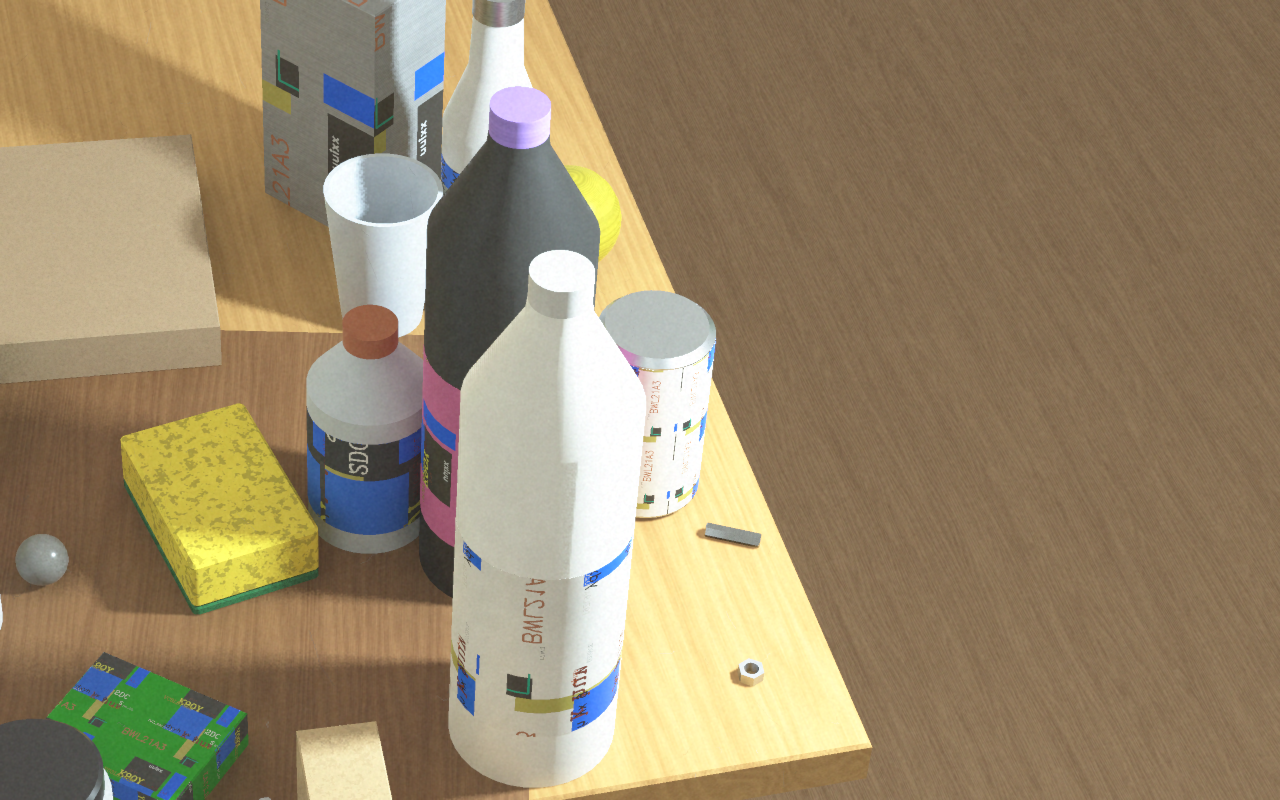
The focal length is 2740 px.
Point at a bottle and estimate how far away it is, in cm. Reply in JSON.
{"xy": [365, 436], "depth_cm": 147.7}
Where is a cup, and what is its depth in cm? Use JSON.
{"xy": [381, 232], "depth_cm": 160.3}
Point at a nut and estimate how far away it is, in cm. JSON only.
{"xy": [753, 668], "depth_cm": 149.0}
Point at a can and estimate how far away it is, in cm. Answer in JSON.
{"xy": [671, 387], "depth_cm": 150.3}
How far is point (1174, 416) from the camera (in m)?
2.88
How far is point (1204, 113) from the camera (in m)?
3.29
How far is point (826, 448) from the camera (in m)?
2.80
